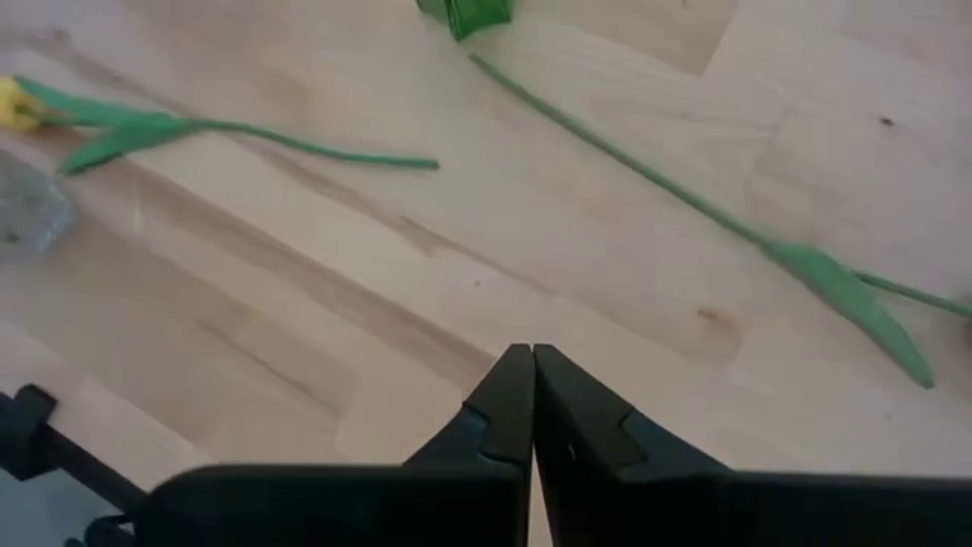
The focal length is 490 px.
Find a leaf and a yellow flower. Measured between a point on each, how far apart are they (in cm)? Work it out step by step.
Leaf: pixel (811, 265), depth ≈ 24.7 cm
Yellow flower: pixel (18, 105), depth ≈ 30.8 cm
Difference across the image ≈ 47.6 cm
Depth difference = 30.8 - 24.7 = 6.1 cm
Total distance = sqrt(difference across the image^2 + depth difference^2) = sqrt(47.6^2 + 6.1^2) = 48.0 cm
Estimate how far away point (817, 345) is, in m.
0.245
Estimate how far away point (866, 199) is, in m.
0.245
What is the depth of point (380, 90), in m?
0.295
